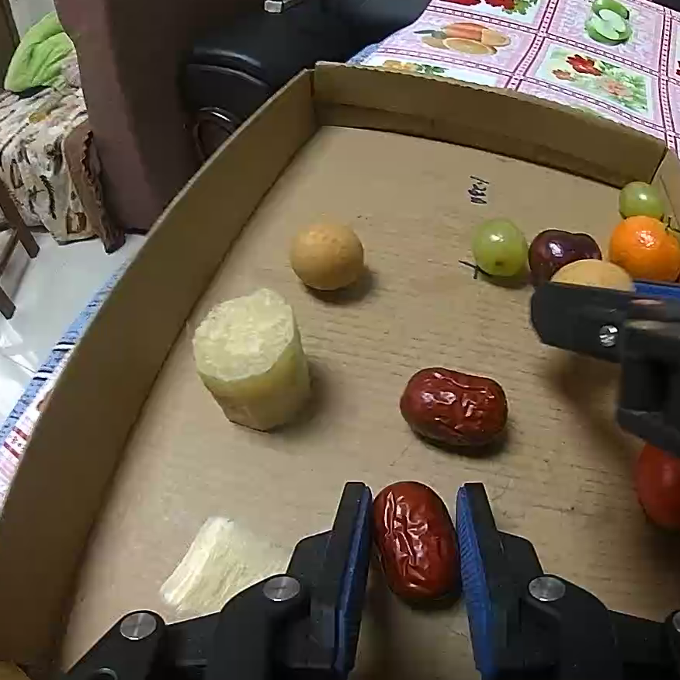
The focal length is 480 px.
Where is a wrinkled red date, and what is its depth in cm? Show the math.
Position in the image: (446, 406)
Opposite edges: (402, 396), (506, 419)
Size in the image = sqrt((506 - 402)^2 + (419 - 396)^2) = 107 px
Real size: about 3.1 cm
Depth = focal length * real size / size in the image = 480 * 3.1 / 107 = 13.9 cm
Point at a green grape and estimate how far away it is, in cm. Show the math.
Position in the image: (498, 244)
Opposite edges: (472, 247), (527, 247)
Size in the image = 527 - 472 = 55 px
Real size: about 2.1 cm
Depth = focal length * real size / size in the image = 480 * 2.1 / 55 = 18.3 cm
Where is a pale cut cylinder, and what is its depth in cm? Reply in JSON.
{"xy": [248, 346], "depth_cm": 12.5}
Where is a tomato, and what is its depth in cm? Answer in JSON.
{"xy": [679, 497], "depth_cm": 11.9}
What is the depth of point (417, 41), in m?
0.333
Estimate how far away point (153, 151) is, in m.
1.064
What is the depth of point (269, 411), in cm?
13.6
